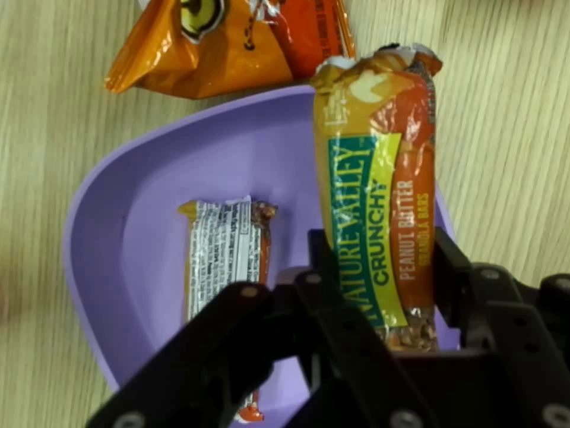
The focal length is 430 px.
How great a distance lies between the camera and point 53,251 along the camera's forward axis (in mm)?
237

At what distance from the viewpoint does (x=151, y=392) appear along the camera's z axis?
8.5 centimetres

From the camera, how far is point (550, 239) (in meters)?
0.25

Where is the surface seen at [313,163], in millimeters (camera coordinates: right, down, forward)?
(16, -27, 232)

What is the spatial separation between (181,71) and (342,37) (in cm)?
8.5

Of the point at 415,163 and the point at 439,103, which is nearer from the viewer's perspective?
the point at 415,163

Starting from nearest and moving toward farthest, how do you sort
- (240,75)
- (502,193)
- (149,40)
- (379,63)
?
(379,63) < (149,40) < (240,75) < (502,193)

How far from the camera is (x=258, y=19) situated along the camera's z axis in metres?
0.19

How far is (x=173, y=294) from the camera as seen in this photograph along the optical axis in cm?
24.1

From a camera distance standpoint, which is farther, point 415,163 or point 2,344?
point 2,344

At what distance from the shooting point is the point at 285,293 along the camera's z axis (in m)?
0.13

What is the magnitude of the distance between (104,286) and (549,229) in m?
0.25

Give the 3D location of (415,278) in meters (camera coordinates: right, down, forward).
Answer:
(0.045, 0.022, 0.148)

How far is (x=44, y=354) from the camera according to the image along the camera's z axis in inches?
9.71

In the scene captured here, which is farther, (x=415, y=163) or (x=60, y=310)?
(x=60, y=310)

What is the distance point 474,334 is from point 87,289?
0.18 m

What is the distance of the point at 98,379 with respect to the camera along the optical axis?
25.1 cm

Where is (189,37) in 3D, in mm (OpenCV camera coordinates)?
(-38, -70, 172)

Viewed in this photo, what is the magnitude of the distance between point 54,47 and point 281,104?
0.12m

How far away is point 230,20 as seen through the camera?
185 millimetres

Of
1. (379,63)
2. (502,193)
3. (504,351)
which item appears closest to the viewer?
(504,351)

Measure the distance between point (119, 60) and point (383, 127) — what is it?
4.15 inches

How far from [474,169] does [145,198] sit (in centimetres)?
18.0
